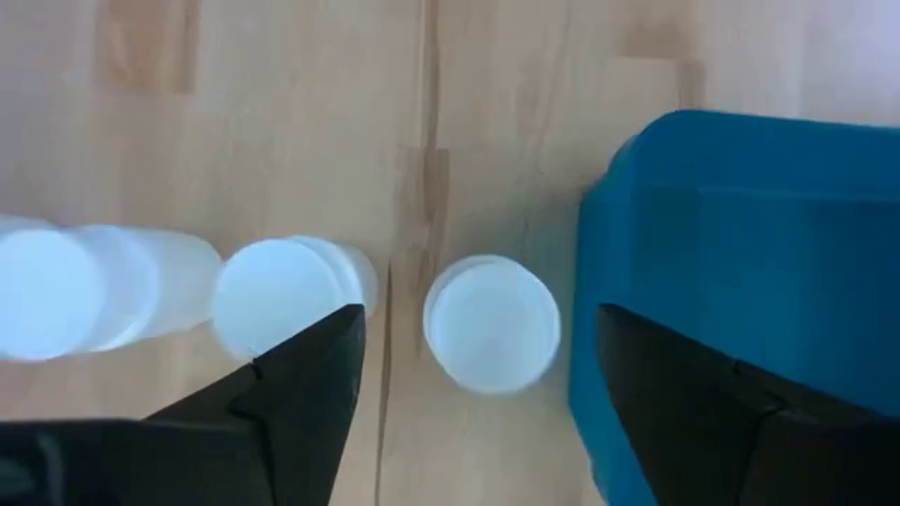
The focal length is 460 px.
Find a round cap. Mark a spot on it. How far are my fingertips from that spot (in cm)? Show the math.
Where the fingertips would meet: pixel (492, 327), depth ~ 10.9 cm
Round cap: pixel (51, 274), depth ~ 12.2 cm
Ahead = object depth - fingertip depth = 12.2 - 10.9 = 1.3 cm
Right of the fingertips ~ -11.8 cm
Down from the fingertips ~ -1.2 cm
Distance = sqrt(ahead**2 + right**2 + down**2) = sqrt(1.3**2 + (-11.8)**2 + (-1.2)**2) = 11.9 cm
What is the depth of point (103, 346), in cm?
13.4
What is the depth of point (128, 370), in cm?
19.1
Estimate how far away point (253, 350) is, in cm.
12.5
